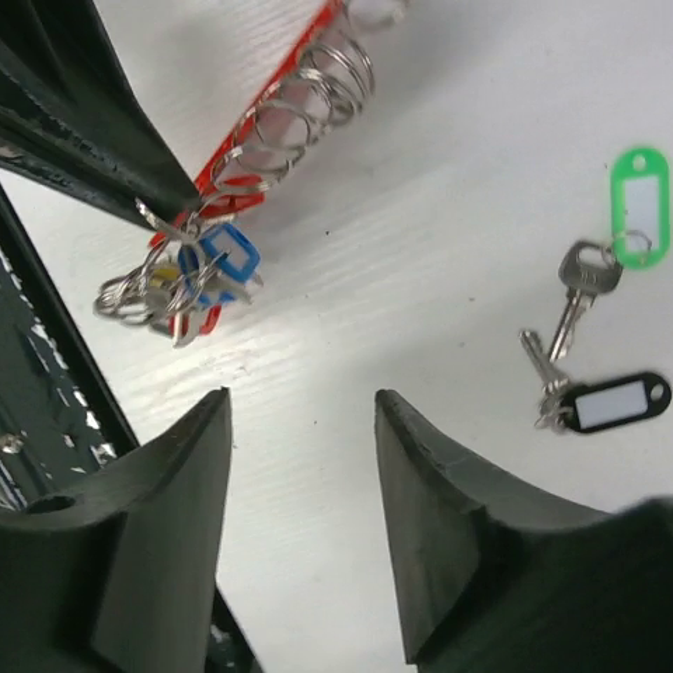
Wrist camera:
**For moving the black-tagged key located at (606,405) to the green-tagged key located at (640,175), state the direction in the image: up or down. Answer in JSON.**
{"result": "up"}

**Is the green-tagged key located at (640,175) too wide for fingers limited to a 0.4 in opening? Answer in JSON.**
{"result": true}

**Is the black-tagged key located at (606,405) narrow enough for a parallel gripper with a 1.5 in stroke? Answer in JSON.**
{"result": true}

